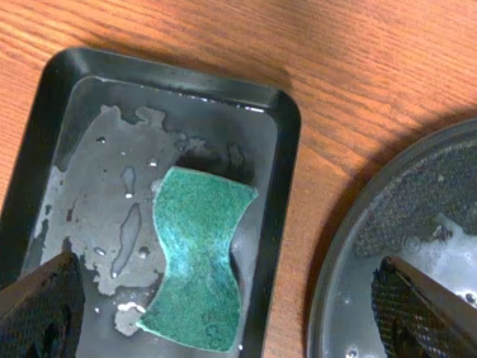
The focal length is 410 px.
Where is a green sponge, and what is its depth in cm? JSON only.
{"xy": [190, 315], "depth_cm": 27.2}
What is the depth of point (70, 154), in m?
0.317
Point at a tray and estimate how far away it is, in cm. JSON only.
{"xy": [133, 117], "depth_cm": 32.6}
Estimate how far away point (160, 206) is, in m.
0.287
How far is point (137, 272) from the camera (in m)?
0.302
